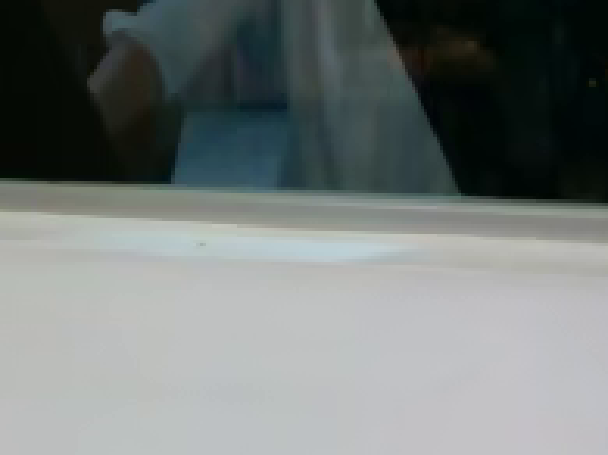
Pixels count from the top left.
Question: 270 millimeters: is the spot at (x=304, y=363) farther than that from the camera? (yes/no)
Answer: Yes.

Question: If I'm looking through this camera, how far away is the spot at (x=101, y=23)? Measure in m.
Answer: Close to 0.649 meters.

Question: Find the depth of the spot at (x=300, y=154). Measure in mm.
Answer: Approximately 651 millimeters.

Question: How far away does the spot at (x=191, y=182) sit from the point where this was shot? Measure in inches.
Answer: 26.5 inches or so.

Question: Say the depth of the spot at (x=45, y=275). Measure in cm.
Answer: Looks like 66.2 centimeters.

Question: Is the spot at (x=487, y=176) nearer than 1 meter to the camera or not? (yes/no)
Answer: Yes.

